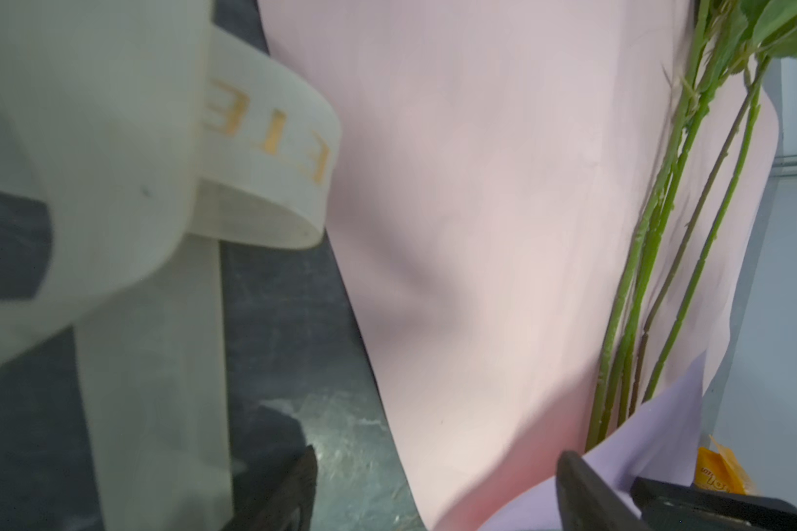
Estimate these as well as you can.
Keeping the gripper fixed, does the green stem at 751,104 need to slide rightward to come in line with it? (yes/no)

no

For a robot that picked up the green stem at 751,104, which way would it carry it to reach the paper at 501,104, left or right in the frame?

left

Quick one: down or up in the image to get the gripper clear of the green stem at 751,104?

down

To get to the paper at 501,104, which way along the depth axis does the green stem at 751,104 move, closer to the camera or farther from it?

closer

